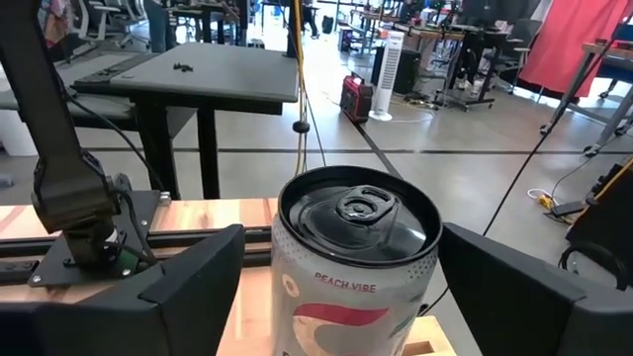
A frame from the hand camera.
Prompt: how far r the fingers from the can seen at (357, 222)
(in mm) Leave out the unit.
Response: 9

